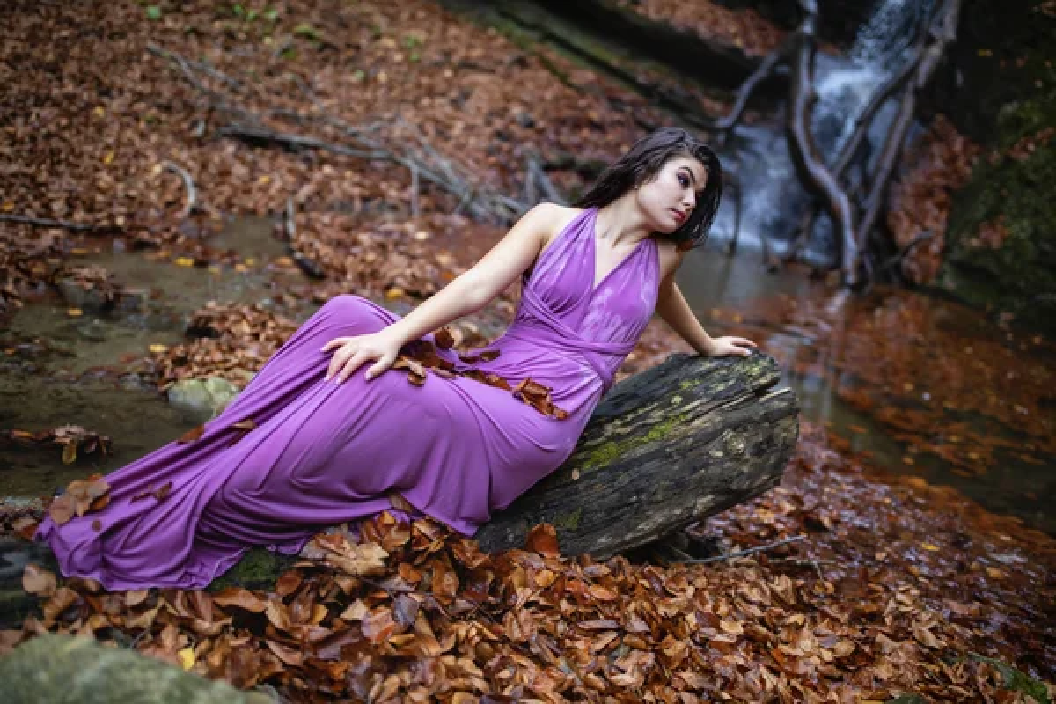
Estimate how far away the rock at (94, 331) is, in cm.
486.3
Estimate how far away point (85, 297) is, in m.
5.121
